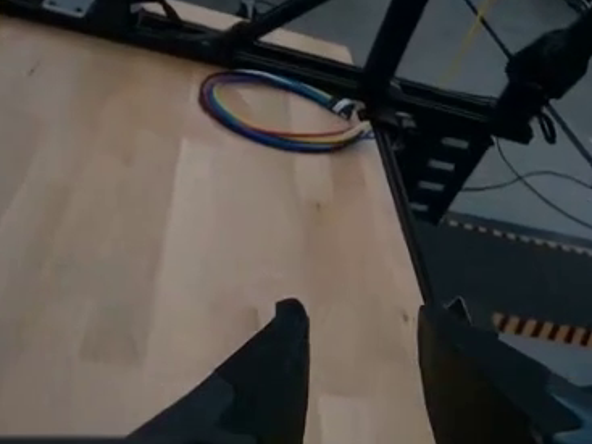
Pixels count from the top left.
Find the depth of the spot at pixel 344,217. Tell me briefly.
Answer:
Depth: 55.5 cm.
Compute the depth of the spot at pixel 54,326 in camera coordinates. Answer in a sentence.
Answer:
The spot at pixel 54,326 sits about 37.0 cm away.
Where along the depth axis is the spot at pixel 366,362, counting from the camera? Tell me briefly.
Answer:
Roughly 42.4 cm from the viewpoint.
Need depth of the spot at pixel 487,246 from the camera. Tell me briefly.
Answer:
Around 184.1 cm.
